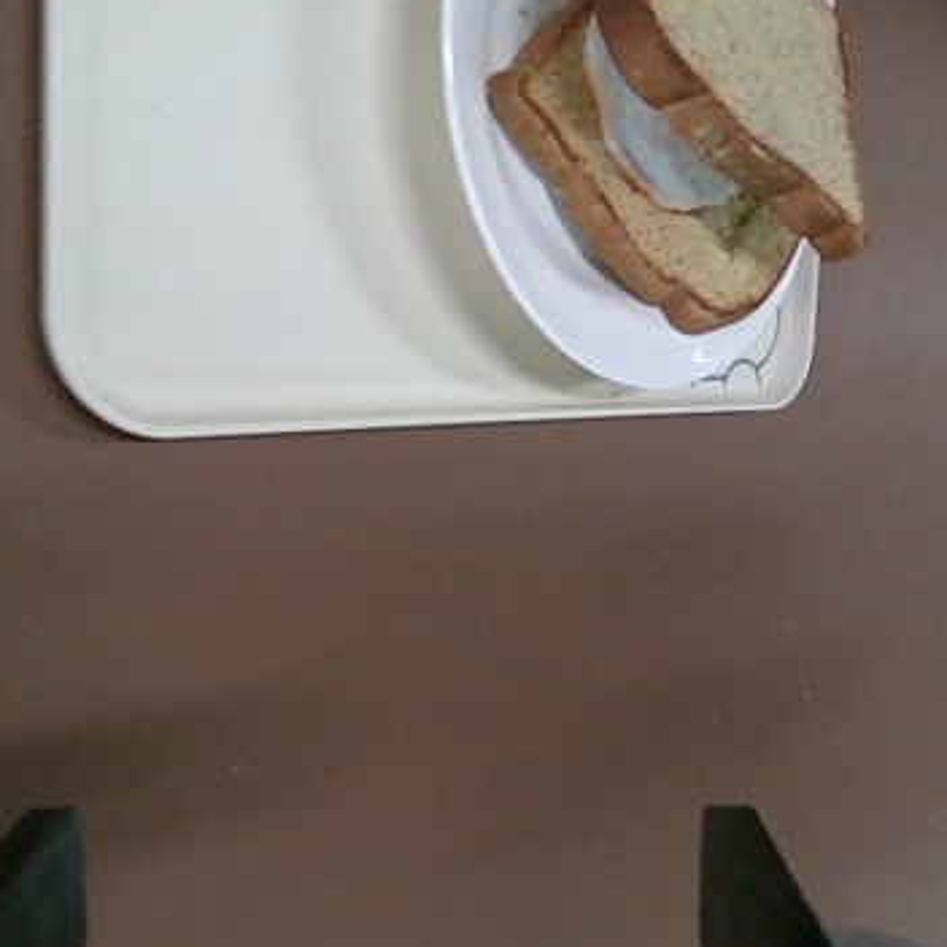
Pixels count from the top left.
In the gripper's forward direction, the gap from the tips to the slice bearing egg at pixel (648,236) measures 23.7 centimetres.
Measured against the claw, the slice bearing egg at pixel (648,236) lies right.
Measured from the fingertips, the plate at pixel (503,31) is 29.1 centimetres away.
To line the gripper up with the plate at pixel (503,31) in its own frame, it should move 2.4 centimetres right and 18.6 centimetres up.
